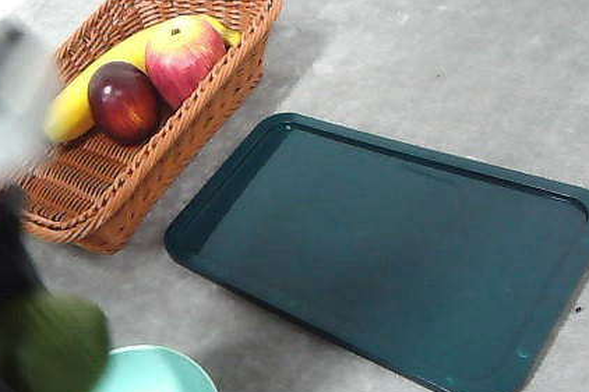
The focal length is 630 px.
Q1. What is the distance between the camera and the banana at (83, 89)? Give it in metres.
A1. About 0.553 m.

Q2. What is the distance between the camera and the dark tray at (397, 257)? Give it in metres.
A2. About 0.412 m.

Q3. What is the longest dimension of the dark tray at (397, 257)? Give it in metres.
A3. About 0.271 m.

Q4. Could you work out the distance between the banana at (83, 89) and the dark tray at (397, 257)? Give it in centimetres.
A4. About 31.2 cm.

